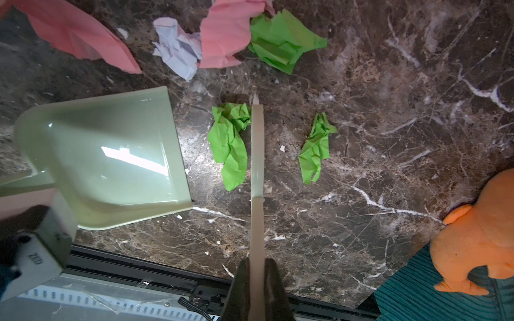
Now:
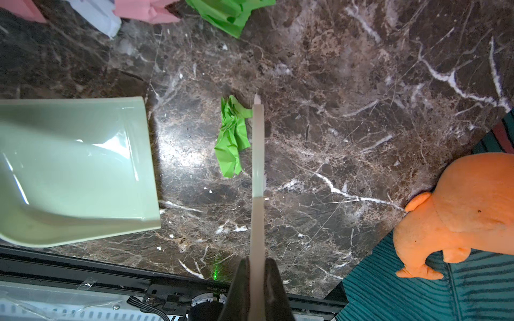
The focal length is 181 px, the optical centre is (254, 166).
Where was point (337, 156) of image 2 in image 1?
[374, 171]
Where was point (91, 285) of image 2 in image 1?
[148, 283]
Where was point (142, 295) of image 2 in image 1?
[188, 295]
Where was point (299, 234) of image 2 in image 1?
[334, 244]
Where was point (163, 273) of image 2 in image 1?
[208, 276]
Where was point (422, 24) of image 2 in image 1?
[462, 47]
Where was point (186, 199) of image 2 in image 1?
[233, 210]
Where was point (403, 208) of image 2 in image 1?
[441, 220]
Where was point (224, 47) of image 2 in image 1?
[276, 81]
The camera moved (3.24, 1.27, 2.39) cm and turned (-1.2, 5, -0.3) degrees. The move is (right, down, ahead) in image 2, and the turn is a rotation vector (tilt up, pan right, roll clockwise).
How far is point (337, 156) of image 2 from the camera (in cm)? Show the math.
Match in image 1: (374, 171)
Lens distortion: small
Corrected for the turn = (374, 171) rotated by (1.2, -5, 0.3) degrees = (352, 168)
Parallax in x = 352 - 337 = 15 px
Pixels from centre = 352 - 254 = 98 px
Depth = (focal length * move right - pixels from centre * move ahead) / parallax = (181 * 3.24 - 98 * 2.39) / 15 = (586.44 - 234.22) / 15 = 352.22 / 15 = 23.5 cm
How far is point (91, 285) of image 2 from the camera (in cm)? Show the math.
Match in image 1: (148, 283)
Lens distortion: small, but non-square pixels can throw off triangulation
Depth by eye: about 25.0 cm
